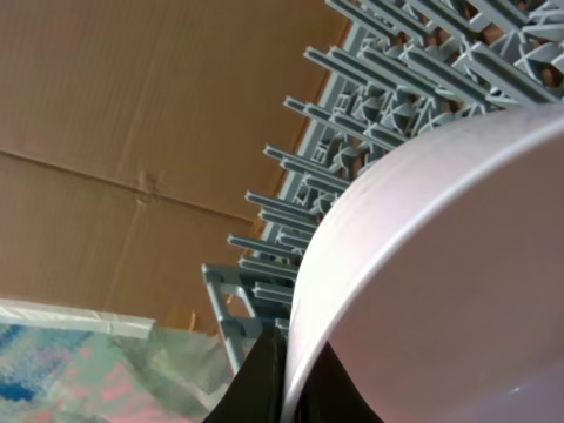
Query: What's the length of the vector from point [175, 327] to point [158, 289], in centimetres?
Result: Somewhere around 7.9 centimetres.
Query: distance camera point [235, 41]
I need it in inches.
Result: I'd say 19.1 inches.
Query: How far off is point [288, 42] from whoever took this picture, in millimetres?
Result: About 505 millimetres.
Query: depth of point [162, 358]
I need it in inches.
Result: 25.6 inches from the camera.
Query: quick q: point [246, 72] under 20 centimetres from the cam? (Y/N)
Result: N
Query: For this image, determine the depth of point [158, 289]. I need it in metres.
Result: 0.581 metres, roughly.
